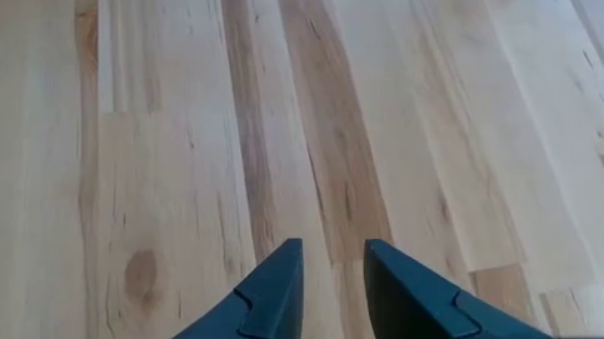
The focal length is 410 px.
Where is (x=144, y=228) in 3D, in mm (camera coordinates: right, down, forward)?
(-93, 35, 239)

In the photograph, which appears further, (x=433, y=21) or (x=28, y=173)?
(x=433, y=21)

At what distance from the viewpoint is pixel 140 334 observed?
216 millimetres

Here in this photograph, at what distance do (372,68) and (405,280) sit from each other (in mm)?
253

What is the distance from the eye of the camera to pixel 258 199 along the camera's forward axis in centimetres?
25.6

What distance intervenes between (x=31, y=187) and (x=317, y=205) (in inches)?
6.77

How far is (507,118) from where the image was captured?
0.31 m

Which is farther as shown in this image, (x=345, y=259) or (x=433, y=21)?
(x=433, y=21)

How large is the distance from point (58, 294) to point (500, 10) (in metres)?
0.39

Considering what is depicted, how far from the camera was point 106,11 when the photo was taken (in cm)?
29.4

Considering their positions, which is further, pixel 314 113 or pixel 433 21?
pixel 433 21

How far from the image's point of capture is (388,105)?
0.30 metres

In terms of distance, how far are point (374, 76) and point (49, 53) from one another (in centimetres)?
22.7

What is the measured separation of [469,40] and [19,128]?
33.3 centimetres

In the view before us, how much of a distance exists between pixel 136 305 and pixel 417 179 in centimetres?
19.2

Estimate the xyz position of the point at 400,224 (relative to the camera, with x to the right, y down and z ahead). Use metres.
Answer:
(0.064, 0.036, 0.262)

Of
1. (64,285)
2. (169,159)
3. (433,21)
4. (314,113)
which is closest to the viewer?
(64,285)

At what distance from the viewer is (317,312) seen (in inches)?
9.21

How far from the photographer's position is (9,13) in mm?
282

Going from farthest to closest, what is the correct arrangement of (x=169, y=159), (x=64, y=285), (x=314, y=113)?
(x=314, y=113) > (x=169, y=159) > (x=64, y=285)

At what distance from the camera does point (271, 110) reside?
282 millimetres

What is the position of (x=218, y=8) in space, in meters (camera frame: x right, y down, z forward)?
(-0.063, -0.121, 0.310)

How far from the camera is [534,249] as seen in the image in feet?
0.88
